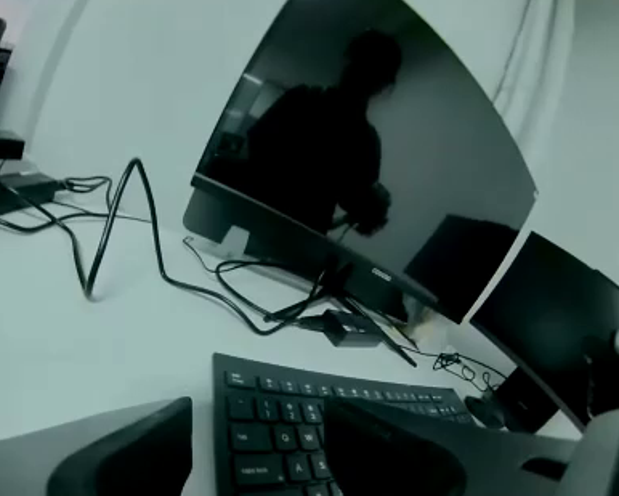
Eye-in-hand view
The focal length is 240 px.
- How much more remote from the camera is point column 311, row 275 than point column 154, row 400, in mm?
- 360 millimetres.
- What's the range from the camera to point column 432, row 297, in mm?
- 460 millimetres.
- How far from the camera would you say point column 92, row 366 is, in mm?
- 101 millimetres.
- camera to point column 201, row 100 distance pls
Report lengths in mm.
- 384 millimetres.
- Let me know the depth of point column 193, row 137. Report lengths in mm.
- 391 millimetres.
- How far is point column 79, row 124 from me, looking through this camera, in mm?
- 302 millimetres.
